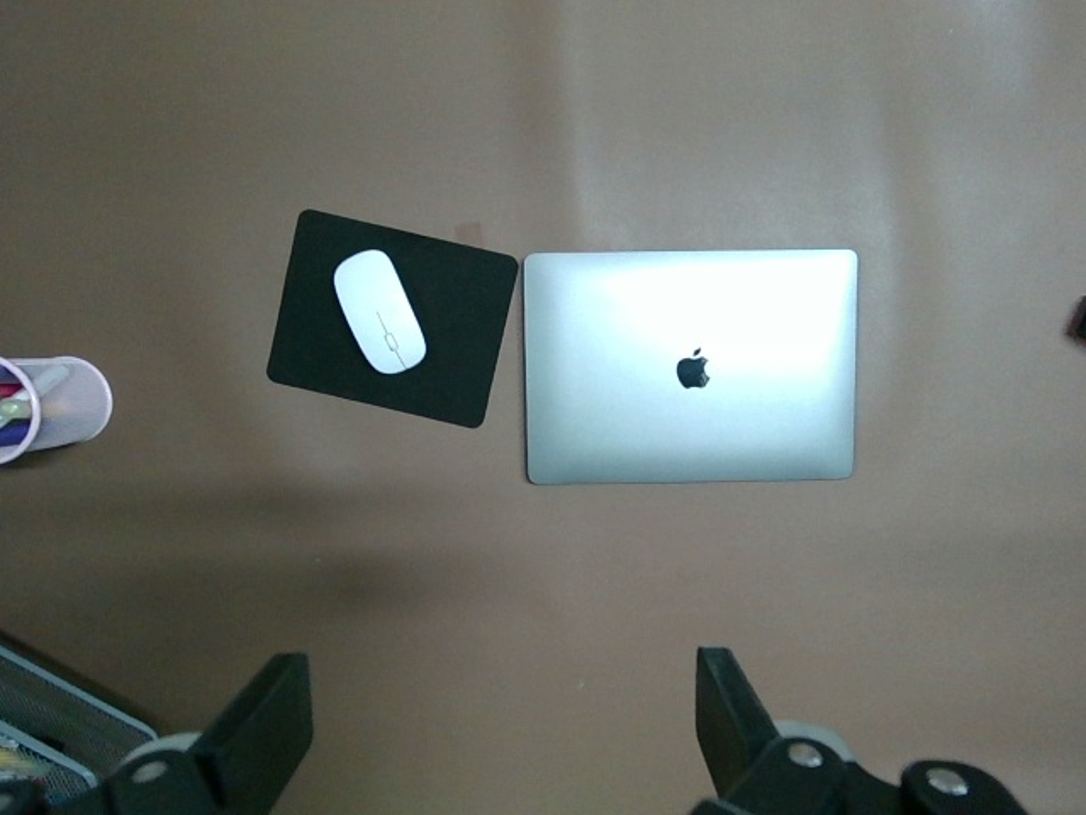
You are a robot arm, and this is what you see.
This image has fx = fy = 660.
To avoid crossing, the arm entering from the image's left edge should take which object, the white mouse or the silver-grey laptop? the white mouse
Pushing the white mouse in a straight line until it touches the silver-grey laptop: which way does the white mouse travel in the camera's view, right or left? right
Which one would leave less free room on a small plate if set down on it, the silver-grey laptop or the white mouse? the silver-grey laptop
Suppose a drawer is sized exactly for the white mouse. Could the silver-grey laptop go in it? no
